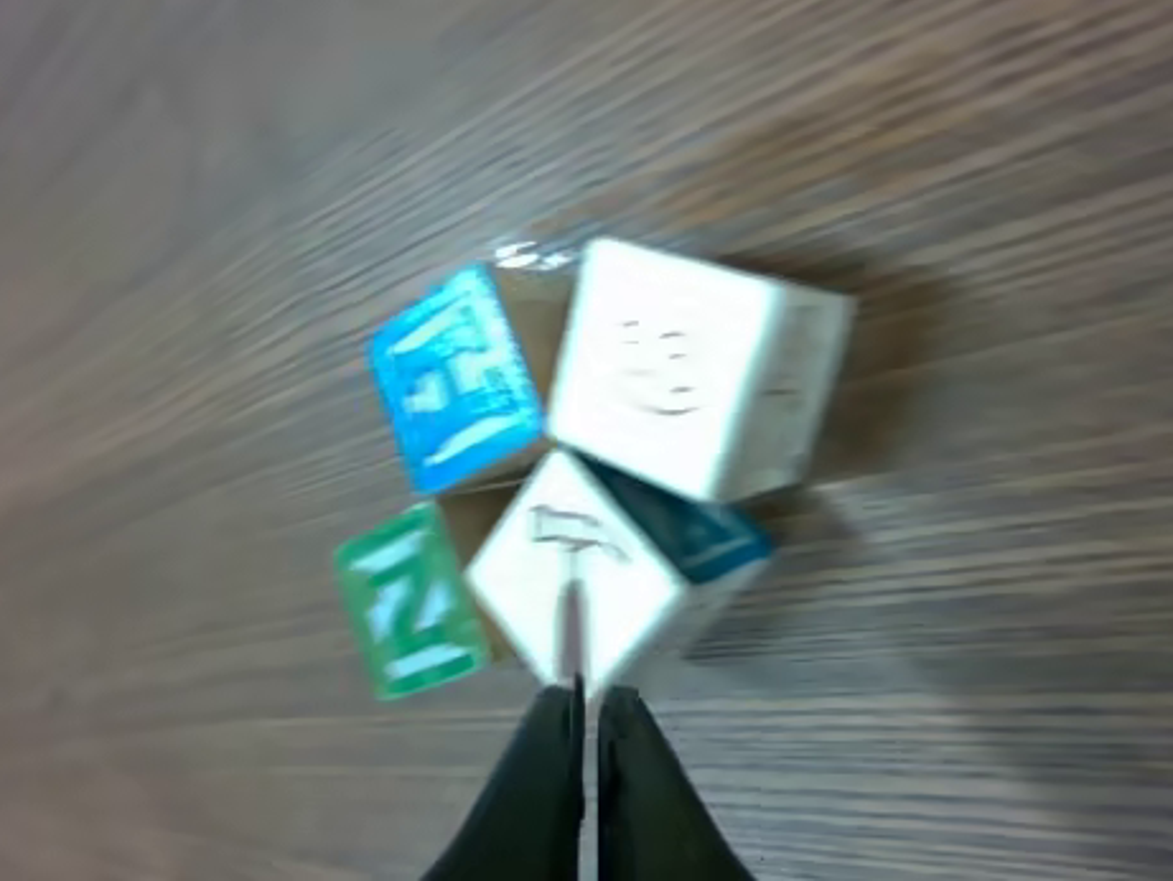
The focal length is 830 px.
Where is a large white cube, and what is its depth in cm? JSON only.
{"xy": [703, 345], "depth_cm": 10.7}
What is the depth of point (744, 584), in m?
0.14
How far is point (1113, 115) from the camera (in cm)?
10.5
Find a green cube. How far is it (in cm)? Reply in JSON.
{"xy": [413, 614], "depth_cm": 14.3}
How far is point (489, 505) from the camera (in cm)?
15.0
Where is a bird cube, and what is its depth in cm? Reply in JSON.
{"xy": [464, 350], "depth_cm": 13.2}
